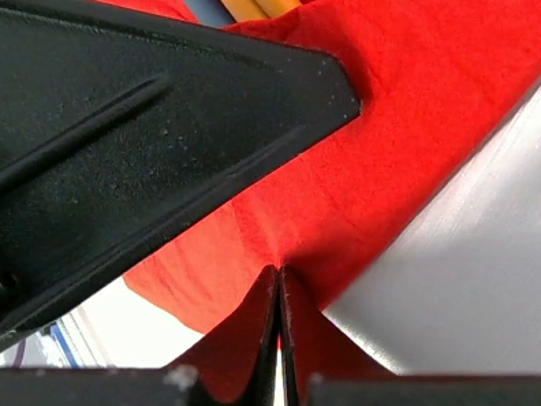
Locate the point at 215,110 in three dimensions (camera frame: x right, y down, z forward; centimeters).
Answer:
(-1.0, -1.7, 9.9)

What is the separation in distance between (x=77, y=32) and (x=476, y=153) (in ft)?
0.24

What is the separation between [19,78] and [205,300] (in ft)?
0.36

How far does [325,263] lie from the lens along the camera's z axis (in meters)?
0.13

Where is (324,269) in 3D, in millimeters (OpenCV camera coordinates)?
(14, 17, 134)

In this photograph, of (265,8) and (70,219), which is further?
(265,8)

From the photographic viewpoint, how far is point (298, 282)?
13.2 cm

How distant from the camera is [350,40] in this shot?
0.11 metres

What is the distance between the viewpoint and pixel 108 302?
0.30 m

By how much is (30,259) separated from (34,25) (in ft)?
0.14

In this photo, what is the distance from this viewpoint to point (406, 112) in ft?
0.34

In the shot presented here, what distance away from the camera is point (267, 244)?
0.15 meters

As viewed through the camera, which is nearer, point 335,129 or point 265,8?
point 335,129

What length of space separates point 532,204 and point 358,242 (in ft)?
0.14

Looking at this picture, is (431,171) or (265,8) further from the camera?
(265,8)

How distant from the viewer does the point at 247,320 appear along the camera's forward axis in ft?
0.34

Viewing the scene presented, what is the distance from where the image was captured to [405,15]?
0.321ft

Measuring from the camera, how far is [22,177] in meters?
0.09

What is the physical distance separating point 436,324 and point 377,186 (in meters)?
0.03

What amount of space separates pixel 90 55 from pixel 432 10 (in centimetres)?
6.0

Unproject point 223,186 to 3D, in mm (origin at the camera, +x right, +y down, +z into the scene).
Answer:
(-9, -3, 100)
